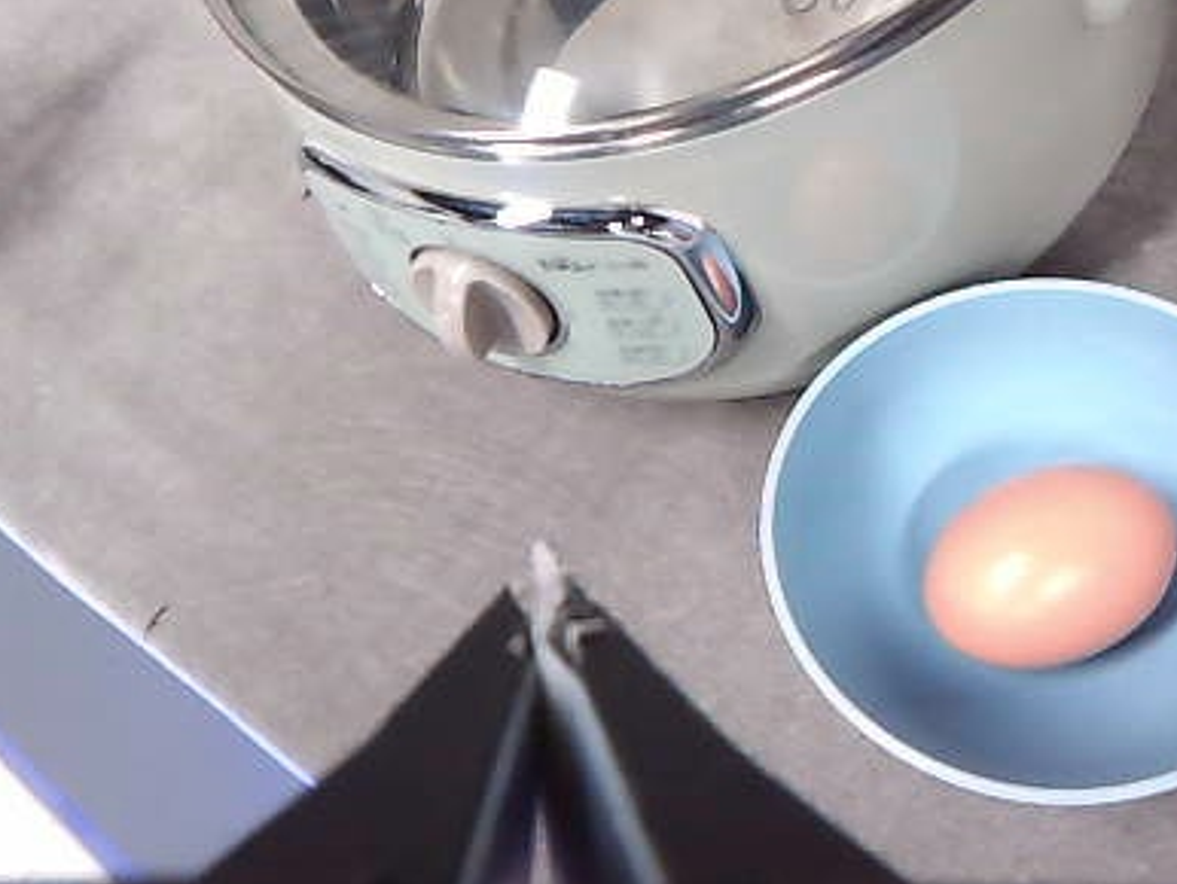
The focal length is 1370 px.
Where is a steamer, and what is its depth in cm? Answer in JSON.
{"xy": [977, 111], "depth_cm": 30.0}
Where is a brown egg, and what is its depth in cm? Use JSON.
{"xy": [1050, 562], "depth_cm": 31.2}
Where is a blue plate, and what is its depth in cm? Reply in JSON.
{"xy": [885, 602], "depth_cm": 34.3}
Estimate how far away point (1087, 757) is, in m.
0.296
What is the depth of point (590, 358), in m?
0.346
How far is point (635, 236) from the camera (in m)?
0.303
